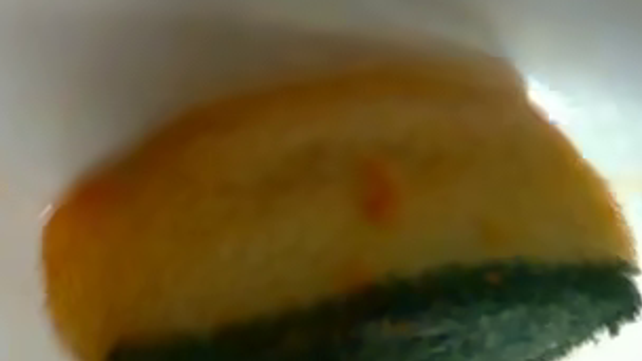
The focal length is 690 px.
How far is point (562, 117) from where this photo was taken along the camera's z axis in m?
0.092

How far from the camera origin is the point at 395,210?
2.81 inches

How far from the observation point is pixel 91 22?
0.066m

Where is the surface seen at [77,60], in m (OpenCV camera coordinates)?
(-0.023, -0.012, 0.067)

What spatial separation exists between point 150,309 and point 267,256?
0.013 metres

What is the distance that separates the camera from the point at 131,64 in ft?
0.227

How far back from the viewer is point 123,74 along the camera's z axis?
7.0cm

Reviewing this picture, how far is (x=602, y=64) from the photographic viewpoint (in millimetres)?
91

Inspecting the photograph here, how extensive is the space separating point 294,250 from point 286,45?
2.2 cm

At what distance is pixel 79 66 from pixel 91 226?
17 millimetres

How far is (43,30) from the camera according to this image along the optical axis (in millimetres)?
65

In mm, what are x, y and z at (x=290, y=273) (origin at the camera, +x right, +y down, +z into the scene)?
(-3, 9, 69)

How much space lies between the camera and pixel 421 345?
0.231 ft

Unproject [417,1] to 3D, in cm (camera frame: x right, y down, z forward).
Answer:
(1.1, -2.0, 7.6)

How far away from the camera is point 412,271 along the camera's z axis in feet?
0.226

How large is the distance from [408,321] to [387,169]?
16 millimetres

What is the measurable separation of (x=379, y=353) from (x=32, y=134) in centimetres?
4.1
